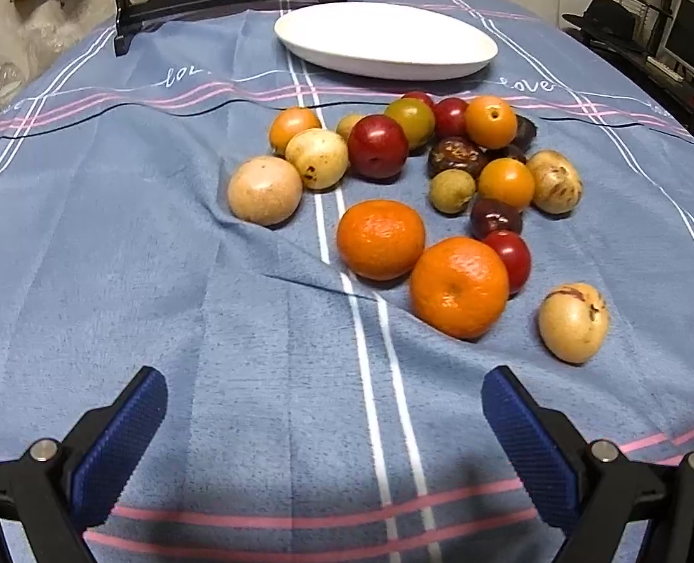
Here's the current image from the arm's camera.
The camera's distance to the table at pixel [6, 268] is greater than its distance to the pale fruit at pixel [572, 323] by 0.027 metres.
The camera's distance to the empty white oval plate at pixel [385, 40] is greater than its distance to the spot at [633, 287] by 0.210 metres.
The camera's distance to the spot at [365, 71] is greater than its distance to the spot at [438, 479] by 0.191 metres.
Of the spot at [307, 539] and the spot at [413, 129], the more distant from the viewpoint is the spot at [413, 129].
